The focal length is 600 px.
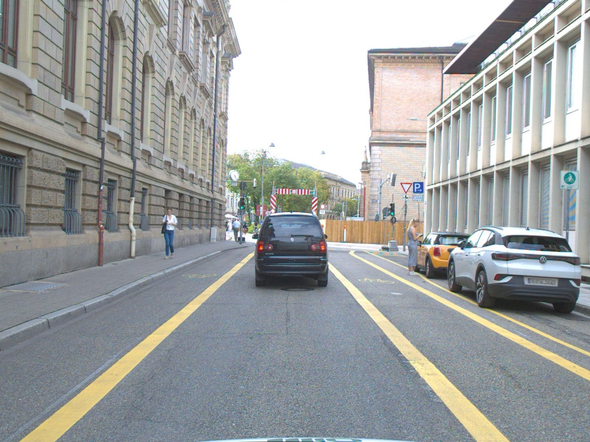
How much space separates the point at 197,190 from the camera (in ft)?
114

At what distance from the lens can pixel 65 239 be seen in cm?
1440

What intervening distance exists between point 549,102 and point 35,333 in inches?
787

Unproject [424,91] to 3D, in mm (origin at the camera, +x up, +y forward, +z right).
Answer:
(12314, 59495, 12909)

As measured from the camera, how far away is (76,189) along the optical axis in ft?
52.5

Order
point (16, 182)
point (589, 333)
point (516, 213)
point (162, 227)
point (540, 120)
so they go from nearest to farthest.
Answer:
1. point (589, 333)
2. point (16, 182)
3. point (540, 120)
4. point (516, 213)
5. point (162, 227)

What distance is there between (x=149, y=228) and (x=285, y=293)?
12.2 meters

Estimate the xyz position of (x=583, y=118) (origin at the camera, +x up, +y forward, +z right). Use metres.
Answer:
(3.00, 18.47, 8.86)

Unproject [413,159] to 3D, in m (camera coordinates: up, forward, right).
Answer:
(5.86, 59.33, 11.71)

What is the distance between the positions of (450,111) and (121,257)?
23.6 m

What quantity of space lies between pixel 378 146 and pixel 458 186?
2800cm

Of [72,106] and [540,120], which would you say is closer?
[72,106]

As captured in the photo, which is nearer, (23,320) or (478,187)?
(23,320)

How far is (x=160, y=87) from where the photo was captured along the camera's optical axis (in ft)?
82.5

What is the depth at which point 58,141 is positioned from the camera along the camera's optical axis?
13.8 metres

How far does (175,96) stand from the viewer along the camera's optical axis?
28.4m

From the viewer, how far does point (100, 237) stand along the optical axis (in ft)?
56.4

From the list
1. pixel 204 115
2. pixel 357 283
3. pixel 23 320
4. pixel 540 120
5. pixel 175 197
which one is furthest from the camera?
pixel 204 115

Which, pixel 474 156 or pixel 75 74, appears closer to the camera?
pixel 75 74

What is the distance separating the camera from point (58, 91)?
1413 centimetres

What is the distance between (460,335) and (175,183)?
21.4 m

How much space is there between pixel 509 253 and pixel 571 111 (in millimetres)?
10614

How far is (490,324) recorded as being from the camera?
10018 millimetres
